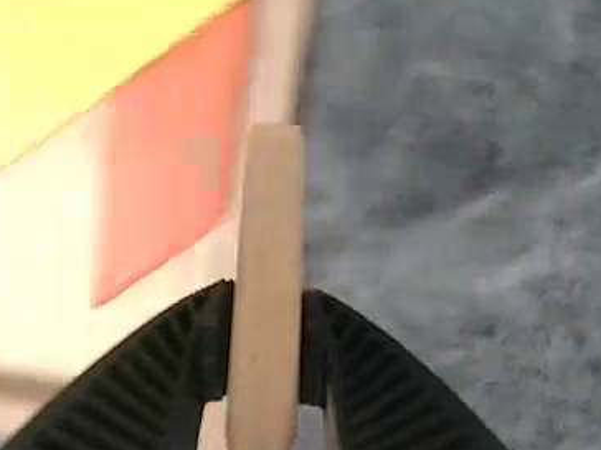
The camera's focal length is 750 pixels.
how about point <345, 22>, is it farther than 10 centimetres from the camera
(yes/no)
yes
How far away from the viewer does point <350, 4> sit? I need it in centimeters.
16.2
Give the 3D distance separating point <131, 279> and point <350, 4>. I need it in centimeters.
8.0
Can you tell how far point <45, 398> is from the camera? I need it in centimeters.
18.1
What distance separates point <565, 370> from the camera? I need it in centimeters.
19.3
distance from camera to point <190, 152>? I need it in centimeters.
16.4
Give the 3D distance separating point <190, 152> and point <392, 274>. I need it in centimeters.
5.7
